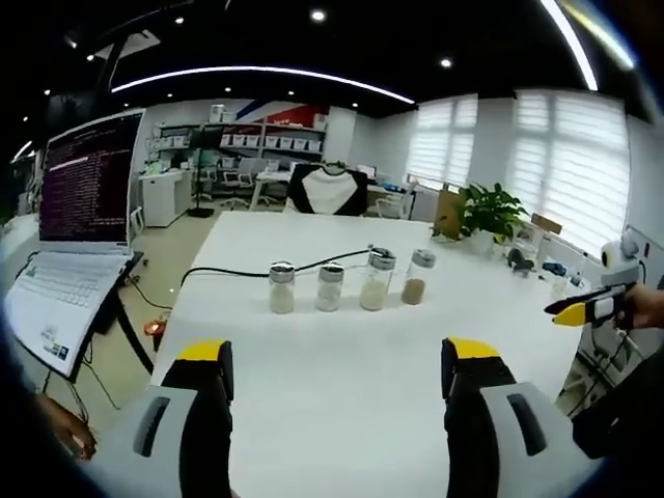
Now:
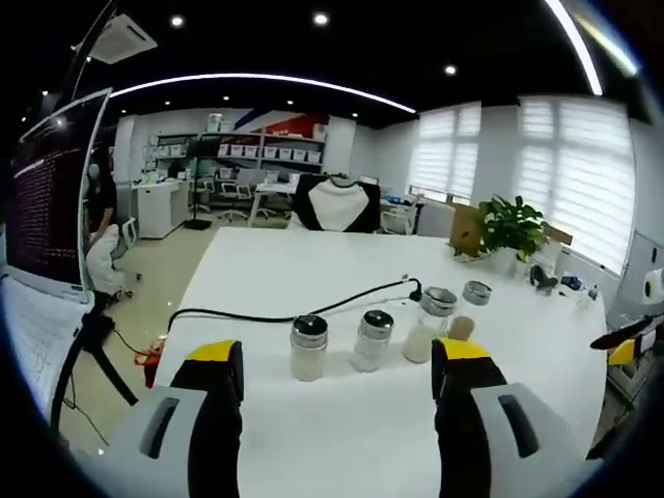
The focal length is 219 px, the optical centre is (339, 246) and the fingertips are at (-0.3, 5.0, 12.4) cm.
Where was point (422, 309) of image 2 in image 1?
[371, 265]
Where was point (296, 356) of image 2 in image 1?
[273, 293]
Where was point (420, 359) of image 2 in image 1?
[372, 307]
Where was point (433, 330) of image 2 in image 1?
[384, 285]
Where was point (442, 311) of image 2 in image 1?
[385, 265]
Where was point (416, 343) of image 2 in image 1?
[369, 295]
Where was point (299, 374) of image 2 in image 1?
[276, 308]
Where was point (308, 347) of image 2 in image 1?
[281, 283]
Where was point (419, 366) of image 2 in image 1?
[371, 314]
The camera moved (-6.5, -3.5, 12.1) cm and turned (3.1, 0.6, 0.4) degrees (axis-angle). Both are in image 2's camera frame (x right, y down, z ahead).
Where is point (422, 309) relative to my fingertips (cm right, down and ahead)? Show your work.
In image 1: (371, 265)
Lens distortion: too large to triangulate
Estimated depth ≈ 29.0 cm
Right of the camera ≈ 12.1 cm
Down from the camera ≈ 9.1 cm
Offset = (right, down, depth) - fingertips = (12.1, 9.1, 29.0) - (-0.3, 5.0, 12.4) = (12.4, 4.1, 16.6) cm
Between the fingers? no
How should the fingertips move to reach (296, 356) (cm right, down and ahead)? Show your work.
In image 1: (273, 293)
Lens distortion: too large to triangulate
Estimated depth ≈ 24.2 cm
Right of the camera ≈ -5.3 cm
Down from the camera ≈ 13.5 cm
Offset = (right, down, depth) - fingertips = (-5.3, 13.5, 24.2) - (-0.3, 5.0, 12.4) = (-5.0, 8.5, 11.8) cm
Between the fingers? no
